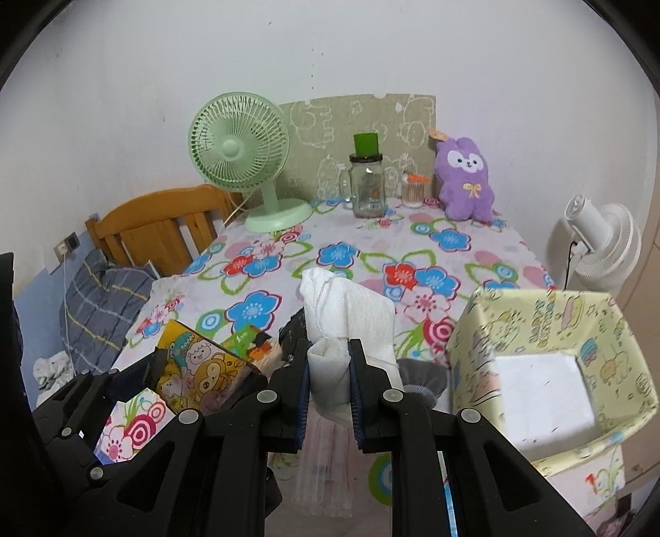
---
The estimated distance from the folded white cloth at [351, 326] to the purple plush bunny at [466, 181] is 512 mm.
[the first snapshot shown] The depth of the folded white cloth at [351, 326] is 126 mm.
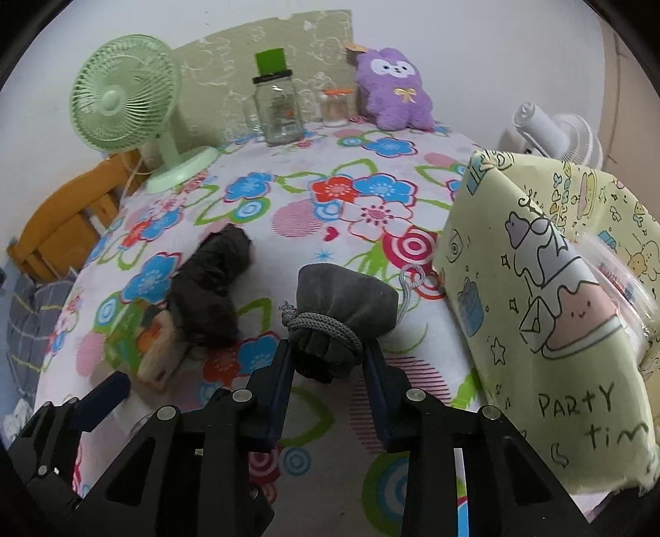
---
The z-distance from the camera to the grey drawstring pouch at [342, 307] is 117 mm.
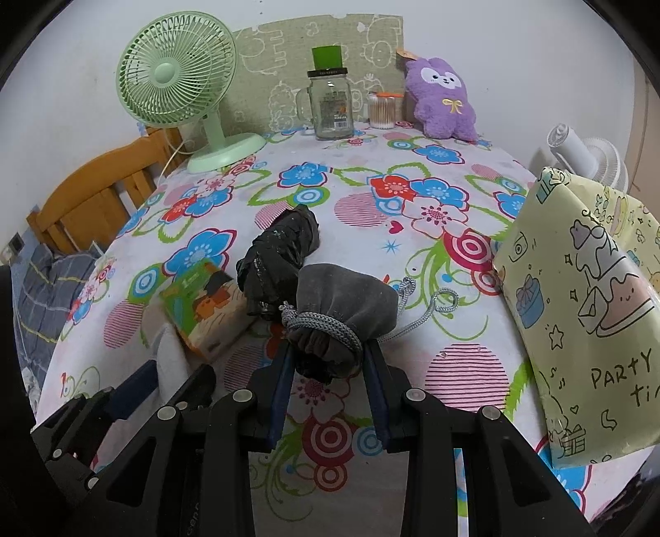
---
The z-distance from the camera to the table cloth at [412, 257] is 199 mm.
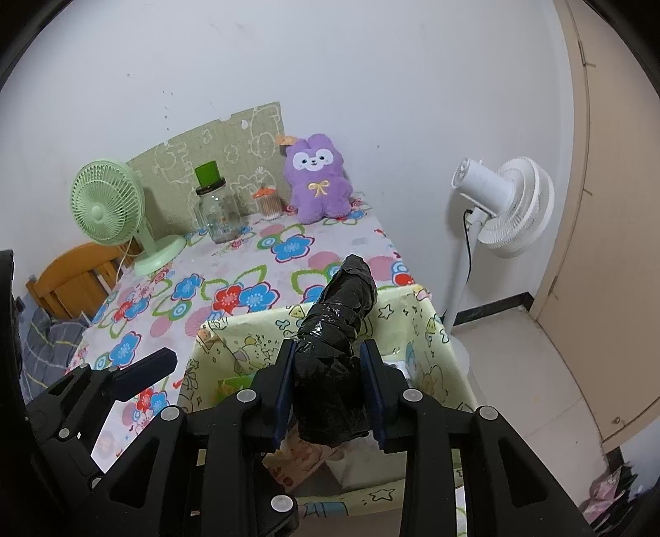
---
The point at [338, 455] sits 159 mm from the camera.
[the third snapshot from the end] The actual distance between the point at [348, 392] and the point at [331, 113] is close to 505 mm.
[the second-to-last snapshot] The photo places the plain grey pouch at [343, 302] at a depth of 118 mm.
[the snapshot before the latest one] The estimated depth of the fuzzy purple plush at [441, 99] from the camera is 358 mm.
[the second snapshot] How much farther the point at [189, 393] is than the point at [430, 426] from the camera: 81 mm.
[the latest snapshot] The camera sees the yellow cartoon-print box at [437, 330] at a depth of 163 mm.
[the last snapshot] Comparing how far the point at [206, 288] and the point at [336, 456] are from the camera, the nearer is the point at [336, 456].
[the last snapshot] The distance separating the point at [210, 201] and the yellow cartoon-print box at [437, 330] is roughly 518 mm.
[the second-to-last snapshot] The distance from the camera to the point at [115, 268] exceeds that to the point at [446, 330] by 95 mm.
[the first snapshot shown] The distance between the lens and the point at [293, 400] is 78 mm.
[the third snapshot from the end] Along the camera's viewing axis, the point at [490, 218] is 90 mm out.
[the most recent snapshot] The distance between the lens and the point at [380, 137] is 577 mm.
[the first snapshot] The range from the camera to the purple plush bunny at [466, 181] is 468 mm.
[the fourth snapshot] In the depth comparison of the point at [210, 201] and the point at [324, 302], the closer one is the point at [324, 302].
